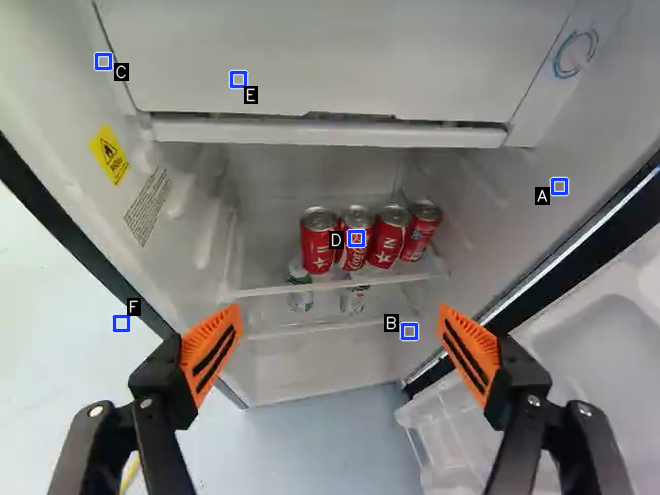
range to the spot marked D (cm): 36.8
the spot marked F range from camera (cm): 71.6
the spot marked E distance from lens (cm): 17.8
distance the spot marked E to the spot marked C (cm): 8.4
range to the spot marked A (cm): 25.3
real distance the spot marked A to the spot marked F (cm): 102.3
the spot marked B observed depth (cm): 61.4
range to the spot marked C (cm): 15.3
